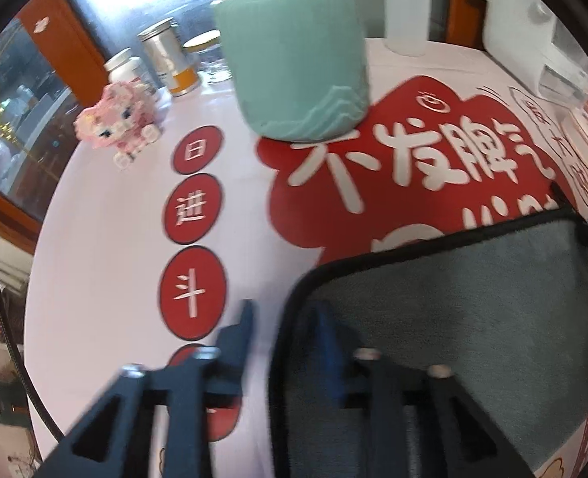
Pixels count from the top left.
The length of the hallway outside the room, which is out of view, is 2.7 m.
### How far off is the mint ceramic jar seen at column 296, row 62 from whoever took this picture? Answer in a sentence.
Seen from the camera, the mint ceramic jar seen at column 296, row 62 lies at a depth of 120 mm.

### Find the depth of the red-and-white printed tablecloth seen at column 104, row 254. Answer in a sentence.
Seen from the camera, the red-and-white printed tablecloth seen at column 104, row 254 lies at a depth of 178 mm.

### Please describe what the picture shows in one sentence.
The picture shows a black gripper above a white and red surface printed with Chinese characters, with a black-edged grey mat or cloth, a mint-green container, a small pink object and several other containers on it.

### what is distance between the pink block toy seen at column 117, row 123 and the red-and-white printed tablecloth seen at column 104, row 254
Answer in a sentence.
Measured in 3D, the distance from the pink block toy seen at column 117, row 123 to the red-and-white printed tablecloth seen at column 104, row 254 is 136 mm.

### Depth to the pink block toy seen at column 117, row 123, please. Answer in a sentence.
In camera coordinates, the pink block toy seen at column 117, row 123 has a depth of 188 mm.

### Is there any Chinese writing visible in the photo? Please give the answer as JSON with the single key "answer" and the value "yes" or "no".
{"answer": "yes"}

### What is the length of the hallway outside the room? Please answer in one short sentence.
The hallway outside the room is 2.7 m long.

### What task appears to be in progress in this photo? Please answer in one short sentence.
The gripper appears to be positioned over a dark grey mat or cloth on a tabletop, possibly to handle it.

